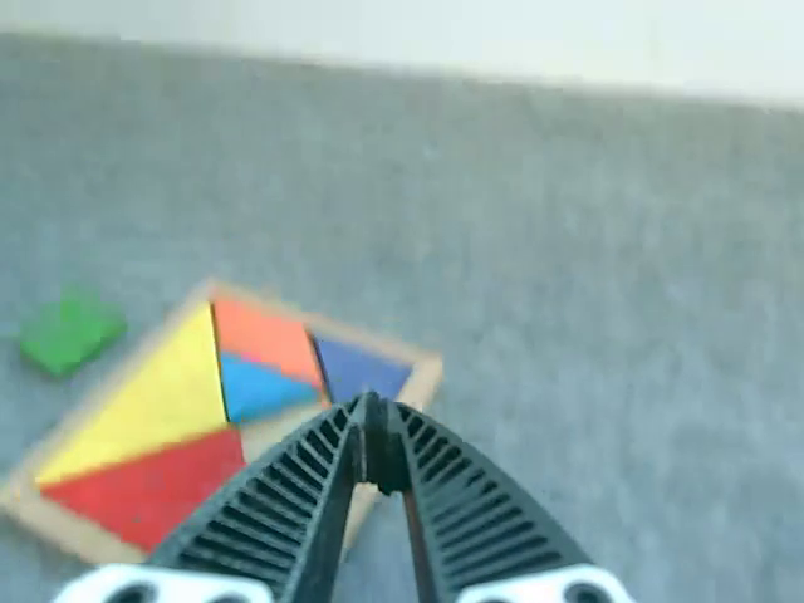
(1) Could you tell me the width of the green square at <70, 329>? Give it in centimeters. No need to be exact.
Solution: 4 cm.
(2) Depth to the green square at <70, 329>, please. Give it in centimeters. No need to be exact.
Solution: 25 cm.
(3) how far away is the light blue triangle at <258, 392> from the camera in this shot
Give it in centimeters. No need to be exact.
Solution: 22 cm.
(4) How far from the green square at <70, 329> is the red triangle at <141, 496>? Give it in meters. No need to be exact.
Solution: 0.10 m.
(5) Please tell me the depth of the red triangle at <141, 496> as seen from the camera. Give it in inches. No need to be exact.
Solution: 8 in.
